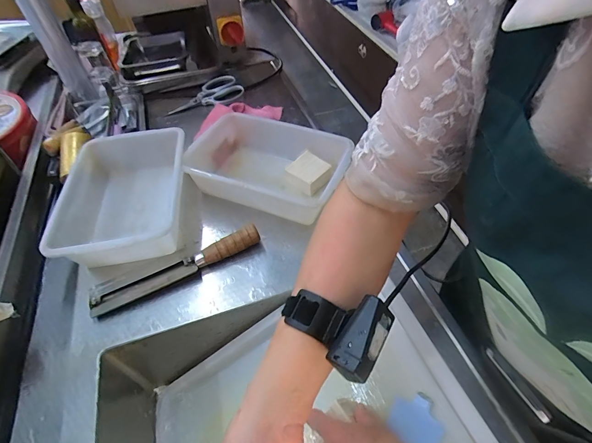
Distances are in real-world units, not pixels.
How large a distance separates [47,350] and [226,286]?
25.1 centimetres

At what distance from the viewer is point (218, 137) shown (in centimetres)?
66.3

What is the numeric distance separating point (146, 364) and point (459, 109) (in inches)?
21.21

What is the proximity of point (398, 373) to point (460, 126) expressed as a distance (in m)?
0.293

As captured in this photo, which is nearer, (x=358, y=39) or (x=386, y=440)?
(x=386, y=440)

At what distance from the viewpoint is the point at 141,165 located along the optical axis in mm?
679

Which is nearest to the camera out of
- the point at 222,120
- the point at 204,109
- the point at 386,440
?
the point at 386,440

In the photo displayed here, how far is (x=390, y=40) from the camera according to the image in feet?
5.943

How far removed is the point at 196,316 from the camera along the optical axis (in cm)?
48.0

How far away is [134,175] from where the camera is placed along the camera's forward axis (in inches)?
26.48

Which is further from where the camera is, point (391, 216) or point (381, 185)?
point (391, 216)

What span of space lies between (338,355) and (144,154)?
0.577 metres

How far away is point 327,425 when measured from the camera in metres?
0.349

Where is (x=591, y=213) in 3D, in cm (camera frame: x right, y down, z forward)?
(14.1, -0.4, 16.0)

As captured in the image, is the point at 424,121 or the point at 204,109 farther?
the point at 204,109

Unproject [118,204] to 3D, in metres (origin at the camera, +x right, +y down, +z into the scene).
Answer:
(-0.329, -0.032, 0.622)

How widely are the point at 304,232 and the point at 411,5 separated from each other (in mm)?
2022

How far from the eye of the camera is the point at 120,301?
48.5 cm

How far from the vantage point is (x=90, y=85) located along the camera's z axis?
0.880 m

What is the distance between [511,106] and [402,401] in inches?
13.13

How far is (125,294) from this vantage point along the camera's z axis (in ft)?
1.618

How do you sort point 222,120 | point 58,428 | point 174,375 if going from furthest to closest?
1. point 222,120
2. point 174,375
3. point 58,428

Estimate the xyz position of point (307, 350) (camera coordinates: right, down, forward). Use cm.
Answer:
(1.0, 11.6, 29.9)
